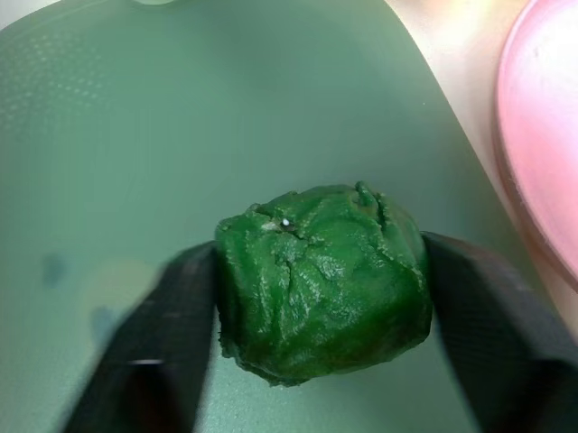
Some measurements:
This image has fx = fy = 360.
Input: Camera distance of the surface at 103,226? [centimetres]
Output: 14.3 cm
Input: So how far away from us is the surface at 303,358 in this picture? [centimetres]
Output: 7.8 cm
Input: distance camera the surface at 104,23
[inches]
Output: 6.7 in
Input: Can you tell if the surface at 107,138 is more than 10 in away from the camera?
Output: no
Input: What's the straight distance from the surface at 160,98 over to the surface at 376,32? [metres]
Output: 0.105 m
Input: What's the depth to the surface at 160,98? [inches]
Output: 6.2 in
